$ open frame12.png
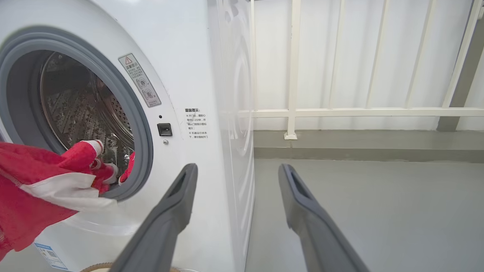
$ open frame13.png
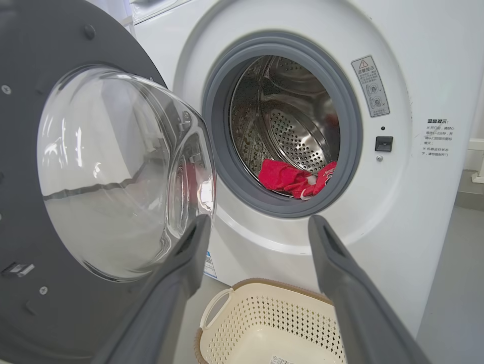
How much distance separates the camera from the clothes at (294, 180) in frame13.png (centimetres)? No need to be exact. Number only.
56
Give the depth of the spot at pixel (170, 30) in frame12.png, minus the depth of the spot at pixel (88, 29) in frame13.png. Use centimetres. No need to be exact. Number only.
-4
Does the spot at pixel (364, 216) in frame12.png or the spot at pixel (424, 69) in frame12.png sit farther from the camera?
spot at pixel (424, 69) in frame12.png
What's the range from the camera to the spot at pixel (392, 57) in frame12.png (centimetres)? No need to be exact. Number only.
112
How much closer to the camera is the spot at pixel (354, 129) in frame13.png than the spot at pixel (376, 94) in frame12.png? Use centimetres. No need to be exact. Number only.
83
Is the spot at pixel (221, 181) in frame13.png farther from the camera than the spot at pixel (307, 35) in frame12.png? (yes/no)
no
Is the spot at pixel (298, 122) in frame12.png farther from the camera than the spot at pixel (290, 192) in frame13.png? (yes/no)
yes
